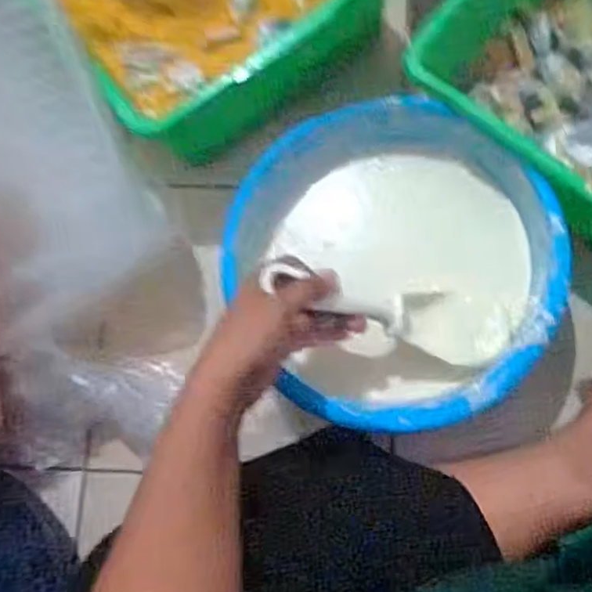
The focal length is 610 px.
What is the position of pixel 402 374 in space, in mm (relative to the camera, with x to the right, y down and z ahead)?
(101, 74, 543)

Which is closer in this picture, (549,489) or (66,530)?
(549,489)

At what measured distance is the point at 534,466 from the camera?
1.636ft

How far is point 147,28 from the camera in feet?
2.415

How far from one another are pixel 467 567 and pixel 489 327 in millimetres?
203

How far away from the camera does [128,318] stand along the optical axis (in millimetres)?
643

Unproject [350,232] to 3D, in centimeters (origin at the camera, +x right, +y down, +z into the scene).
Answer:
(5.9, -5.9, 60.4)

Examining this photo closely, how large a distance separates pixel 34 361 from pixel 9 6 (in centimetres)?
32.0

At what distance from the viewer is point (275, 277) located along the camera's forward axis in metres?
0.459

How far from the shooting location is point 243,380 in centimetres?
42.6

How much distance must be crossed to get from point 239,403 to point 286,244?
218mm

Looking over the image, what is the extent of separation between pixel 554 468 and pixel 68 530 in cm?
46.6

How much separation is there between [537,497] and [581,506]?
3.7cm

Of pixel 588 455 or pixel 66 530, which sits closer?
pixel 588 455

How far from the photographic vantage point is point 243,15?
71.7cm

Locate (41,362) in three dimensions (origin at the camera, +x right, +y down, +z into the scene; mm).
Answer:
(-219, 64, 596)

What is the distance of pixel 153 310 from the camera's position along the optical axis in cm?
65.7

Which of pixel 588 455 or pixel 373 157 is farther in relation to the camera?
pixel 373 157

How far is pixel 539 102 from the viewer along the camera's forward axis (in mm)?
621

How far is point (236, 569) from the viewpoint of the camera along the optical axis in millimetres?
381

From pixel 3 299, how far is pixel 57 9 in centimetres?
27.0
